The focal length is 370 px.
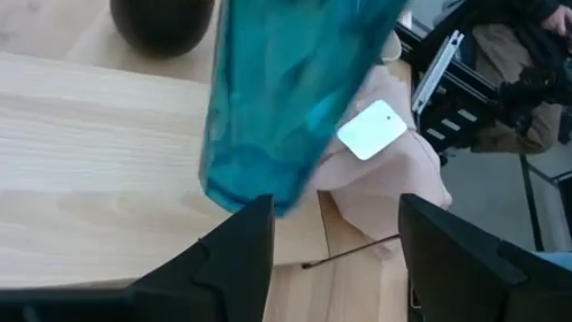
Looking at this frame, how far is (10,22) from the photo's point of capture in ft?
1.258

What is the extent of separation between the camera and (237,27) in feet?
0.529

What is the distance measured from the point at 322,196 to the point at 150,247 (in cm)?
22.3

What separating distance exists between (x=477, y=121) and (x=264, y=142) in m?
0.712

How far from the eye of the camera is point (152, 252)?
31.2 cm

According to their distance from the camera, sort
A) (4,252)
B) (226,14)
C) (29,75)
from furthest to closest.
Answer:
(29,75) > (4,252) > (226,14)

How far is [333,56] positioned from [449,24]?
22.17 inches

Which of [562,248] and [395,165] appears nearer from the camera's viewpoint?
[395,165]

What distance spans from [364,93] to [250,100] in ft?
0.568

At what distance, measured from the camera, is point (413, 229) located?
93 millimetres

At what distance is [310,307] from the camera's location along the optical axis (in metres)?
0.403

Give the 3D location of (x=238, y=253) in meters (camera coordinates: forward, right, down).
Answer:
(0.071, -0.009, 0.017)

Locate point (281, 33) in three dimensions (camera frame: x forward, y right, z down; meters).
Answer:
(0.156, -0.002, -0.054)

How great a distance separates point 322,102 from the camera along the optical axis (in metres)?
0.168

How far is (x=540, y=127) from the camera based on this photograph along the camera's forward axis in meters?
0.758

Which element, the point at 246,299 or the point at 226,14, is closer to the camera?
the point at 246,299

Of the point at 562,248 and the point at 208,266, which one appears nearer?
the point at 208,266

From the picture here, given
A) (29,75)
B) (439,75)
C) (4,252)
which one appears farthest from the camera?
(439,75)

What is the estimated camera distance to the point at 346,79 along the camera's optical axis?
0.528 feet

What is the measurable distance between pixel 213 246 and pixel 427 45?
0.684m

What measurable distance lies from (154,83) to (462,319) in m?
0.364

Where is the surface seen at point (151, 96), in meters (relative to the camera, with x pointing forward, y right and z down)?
(0.369, -0.131, -0.064)

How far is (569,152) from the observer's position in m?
2.814
